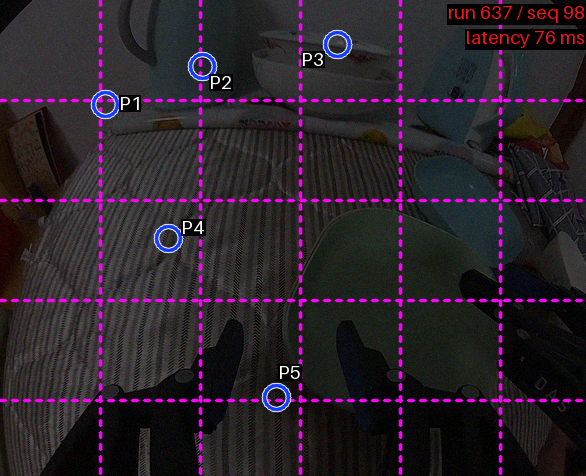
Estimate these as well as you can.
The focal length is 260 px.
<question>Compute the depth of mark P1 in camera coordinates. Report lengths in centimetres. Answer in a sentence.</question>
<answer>Its depth is about 37.5cm.</answer>
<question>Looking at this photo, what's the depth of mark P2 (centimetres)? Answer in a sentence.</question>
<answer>It's about 25.9cm away.</answer>
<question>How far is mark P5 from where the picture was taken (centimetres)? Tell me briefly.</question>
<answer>Maybe 13.4cm.</answer>
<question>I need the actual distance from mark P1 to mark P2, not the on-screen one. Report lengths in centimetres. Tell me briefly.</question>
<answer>Best guess: 30.2cm.</answer>
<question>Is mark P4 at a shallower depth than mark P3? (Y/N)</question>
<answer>Y</answer>
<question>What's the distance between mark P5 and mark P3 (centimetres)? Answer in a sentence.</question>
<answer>That's roughly 46.1cm.</answer>
